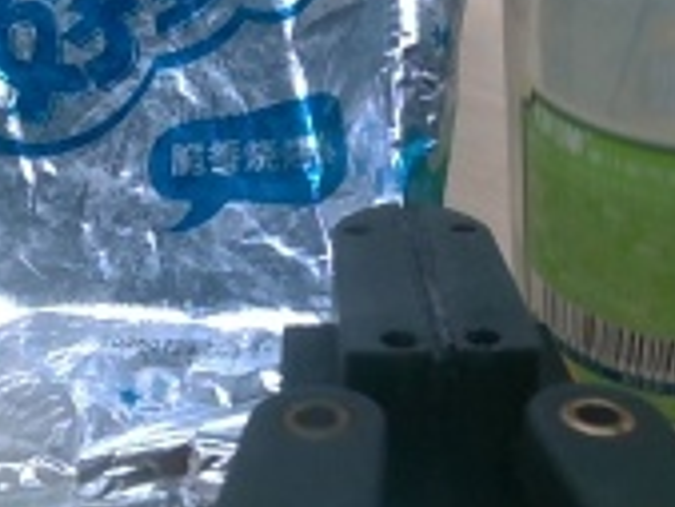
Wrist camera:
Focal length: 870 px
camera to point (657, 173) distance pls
11.6cm

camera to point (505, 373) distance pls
7.9cm

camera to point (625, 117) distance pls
11.4cm

